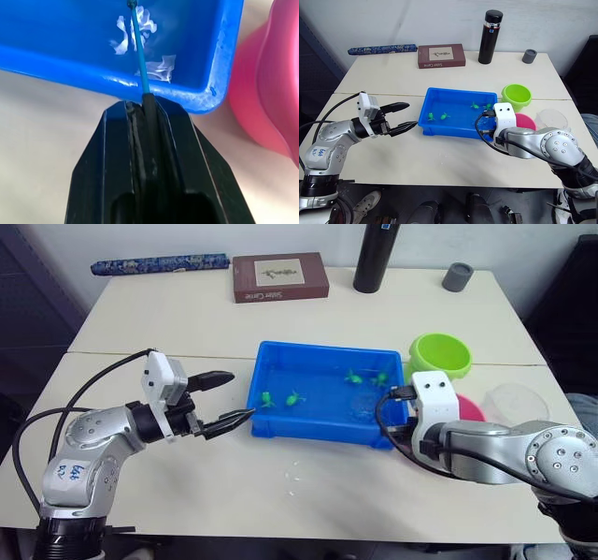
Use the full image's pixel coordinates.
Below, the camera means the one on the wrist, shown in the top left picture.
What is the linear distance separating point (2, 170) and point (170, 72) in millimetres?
128

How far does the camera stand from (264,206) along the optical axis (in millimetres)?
188

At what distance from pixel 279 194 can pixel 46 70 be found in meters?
0.17

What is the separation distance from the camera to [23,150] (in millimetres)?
174

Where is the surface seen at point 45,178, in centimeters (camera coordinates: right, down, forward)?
(-6.9, 4.4, 17.4)

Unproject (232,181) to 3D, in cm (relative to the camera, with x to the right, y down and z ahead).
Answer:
(1.9, 1.6, 6.6)

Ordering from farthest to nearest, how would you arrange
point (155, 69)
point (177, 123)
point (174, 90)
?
point (155, 69) > point (174, 90) > point (177, 123)

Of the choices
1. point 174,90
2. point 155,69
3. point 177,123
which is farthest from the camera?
point 155,69

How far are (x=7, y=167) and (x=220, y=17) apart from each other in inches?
6.22

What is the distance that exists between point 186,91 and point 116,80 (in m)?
0.03

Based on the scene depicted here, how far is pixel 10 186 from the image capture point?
0.567 ft

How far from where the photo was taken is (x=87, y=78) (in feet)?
0.33

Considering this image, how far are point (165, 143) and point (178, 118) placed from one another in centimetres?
1.0

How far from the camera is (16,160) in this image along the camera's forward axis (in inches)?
6.83

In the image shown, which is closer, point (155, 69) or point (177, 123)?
point (177, 123)

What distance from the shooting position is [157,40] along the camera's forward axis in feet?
0.52

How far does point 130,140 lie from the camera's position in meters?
0.07

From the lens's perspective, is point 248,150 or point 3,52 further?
point 248,150

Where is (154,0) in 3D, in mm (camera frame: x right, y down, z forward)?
(3, -68, 160)

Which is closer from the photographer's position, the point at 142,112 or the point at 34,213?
the point at 142,112

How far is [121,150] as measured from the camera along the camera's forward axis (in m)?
0.07

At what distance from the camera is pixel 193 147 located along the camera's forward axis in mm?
68
